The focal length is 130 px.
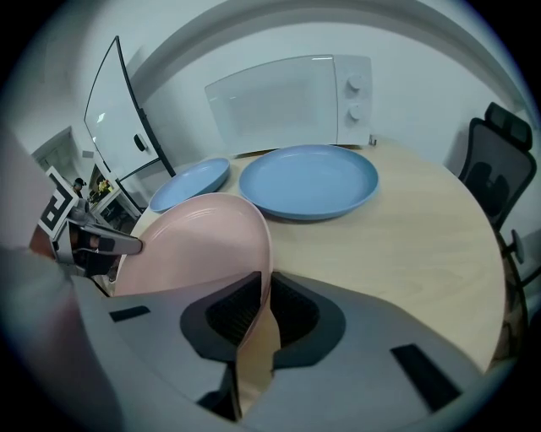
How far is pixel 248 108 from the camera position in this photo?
0.963 feet

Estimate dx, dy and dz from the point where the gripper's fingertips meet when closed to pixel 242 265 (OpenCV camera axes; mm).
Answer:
(-24, 8, 32)

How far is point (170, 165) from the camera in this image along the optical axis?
25.45 inches

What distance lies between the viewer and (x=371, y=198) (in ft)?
0.561

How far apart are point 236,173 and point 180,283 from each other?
11.34 inches

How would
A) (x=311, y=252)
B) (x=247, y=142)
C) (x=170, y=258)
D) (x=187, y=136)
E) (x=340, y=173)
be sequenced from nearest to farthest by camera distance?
(x=311, y=252) → (x=170, y=258) → (x=340, y=173) → (x=247, y=142) → (x=187, y=136)

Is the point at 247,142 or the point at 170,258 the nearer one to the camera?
the point at 170,258

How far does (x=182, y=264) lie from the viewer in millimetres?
154

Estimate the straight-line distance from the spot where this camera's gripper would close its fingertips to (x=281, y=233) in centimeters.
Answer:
7.0

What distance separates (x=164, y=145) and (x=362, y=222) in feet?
4.624

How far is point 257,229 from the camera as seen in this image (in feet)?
0.496

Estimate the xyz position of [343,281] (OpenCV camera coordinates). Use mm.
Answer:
(75, 70, 108)

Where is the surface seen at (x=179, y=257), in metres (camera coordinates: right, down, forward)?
(-0.131, 0.067, 0.159)

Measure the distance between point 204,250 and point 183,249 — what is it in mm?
42

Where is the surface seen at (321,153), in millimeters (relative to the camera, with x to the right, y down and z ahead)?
(127, -141, 280)

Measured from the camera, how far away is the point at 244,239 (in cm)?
15.3

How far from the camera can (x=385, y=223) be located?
0.137m

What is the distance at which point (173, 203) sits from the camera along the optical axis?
0.291m

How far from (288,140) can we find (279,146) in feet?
0.110

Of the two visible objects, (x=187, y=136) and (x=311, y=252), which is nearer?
(x=311, y=252)

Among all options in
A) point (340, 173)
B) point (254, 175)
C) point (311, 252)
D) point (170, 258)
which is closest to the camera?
point (311, 252)

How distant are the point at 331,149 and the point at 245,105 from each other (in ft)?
0.851

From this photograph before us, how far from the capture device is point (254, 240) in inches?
5.85

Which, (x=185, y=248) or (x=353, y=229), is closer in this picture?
(x=353, y=229)

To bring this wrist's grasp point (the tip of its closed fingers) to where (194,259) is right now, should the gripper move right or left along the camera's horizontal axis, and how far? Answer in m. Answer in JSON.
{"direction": "left", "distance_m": 0.095}

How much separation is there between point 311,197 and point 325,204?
0.084ft

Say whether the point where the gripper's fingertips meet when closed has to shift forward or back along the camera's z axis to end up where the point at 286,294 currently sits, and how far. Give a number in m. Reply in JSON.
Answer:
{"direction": "back", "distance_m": 0.027}
